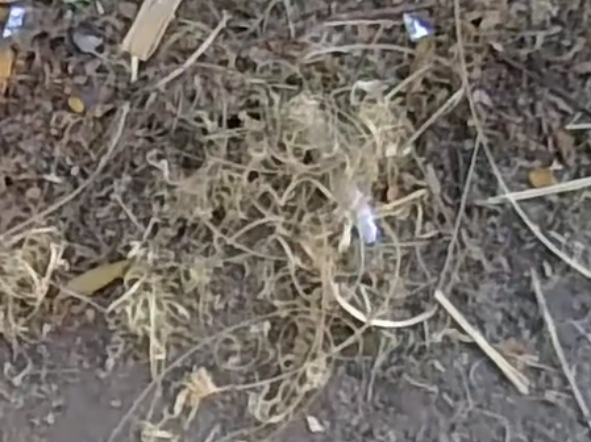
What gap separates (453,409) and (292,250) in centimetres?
19.9

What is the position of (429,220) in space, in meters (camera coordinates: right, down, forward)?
(0.126, -0.001, 0.809)

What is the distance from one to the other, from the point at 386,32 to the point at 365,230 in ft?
0.647

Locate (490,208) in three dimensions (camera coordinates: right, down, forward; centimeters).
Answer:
(18.5, -1.2, 82.2)

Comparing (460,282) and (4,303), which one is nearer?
(4,303)

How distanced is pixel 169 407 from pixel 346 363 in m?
0.161

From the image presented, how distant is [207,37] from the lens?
78.7 centimetres

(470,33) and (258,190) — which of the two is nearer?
(258,190)

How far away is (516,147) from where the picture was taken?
2.745 feet

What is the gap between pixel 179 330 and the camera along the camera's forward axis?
739 millimetres

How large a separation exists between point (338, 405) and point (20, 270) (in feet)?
0.983

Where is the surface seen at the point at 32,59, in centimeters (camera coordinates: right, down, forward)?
(-24.1, -14.7, 76.6)

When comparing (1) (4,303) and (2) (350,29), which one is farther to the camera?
(2) (350,29)

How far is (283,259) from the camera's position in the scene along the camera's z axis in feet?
2.499

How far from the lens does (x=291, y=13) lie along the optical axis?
31.72 inches

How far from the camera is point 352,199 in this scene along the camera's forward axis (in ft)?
2.510

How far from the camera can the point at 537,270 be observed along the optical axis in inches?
32.16

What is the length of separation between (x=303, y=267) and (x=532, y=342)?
8.70 inches

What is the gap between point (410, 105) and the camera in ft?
2.696

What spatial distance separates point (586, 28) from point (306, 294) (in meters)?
0.390

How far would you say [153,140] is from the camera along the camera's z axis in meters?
0.768
